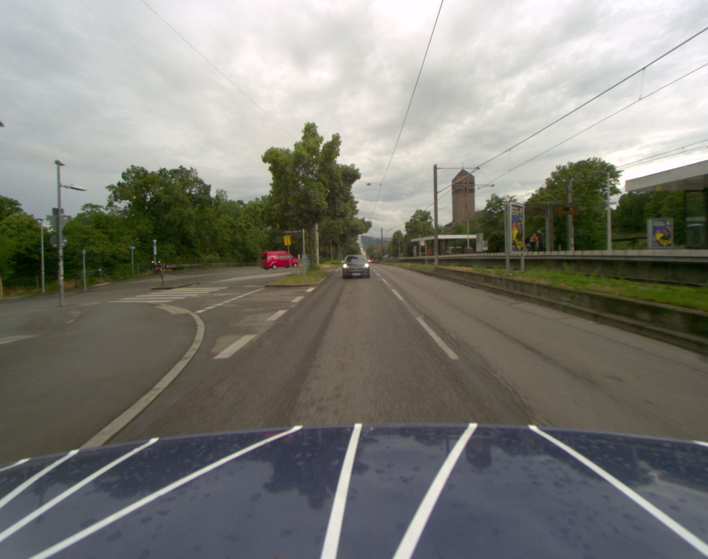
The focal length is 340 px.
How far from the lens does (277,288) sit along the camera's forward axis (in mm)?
17331

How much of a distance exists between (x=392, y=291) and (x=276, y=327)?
6.76 metres

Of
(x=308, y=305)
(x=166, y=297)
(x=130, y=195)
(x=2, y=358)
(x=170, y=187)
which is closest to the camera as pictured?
(x=2, y=358)

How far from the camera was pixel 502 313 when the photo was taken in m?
8.62

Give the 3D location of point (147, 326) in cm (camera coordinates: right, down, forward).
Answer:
(-522, 115, 878)

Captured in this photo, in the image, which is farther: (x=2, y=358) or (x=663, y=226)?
(x=663, y=226)

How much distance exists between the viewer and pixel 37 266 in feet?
93.6

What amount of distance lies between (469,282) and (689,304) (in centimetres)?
886

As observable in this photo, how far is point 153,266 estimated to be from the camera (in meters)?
39.8

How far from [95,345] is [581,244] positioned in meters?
59.4

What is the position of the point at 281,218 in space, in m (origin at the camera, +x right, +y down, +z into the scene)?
(-5.48, -4.63, 25.26)

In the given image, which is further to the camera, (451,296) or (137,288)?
(137,288)

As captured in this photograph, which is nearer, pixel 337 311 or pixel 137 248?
pixel 337 311

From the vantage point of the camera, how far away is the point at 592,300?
284 inches

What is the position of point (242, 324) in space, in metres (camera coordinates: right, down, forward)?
(-2.83, 1.11, 8.75)

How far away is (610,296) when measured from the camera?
7.27m

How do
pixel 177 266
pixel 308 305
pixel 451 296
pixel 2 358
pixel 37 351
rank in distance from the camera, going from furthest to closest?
pixel 177 266 → pixel 451 296 → pixel 308 305 → pixel 37 351 → pixel 2 358

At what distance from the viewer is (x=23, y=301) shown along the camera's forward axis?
22.4m

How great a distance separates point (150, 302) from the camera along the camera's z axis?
15.1 meters

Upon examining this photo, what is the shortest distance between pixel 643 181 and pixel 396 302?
1018cm

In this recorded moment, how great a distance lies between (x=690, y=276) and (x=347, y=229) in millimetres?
47300

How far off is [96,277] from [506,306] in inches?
1394

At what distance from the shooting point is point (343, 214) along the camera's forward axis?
2736cm
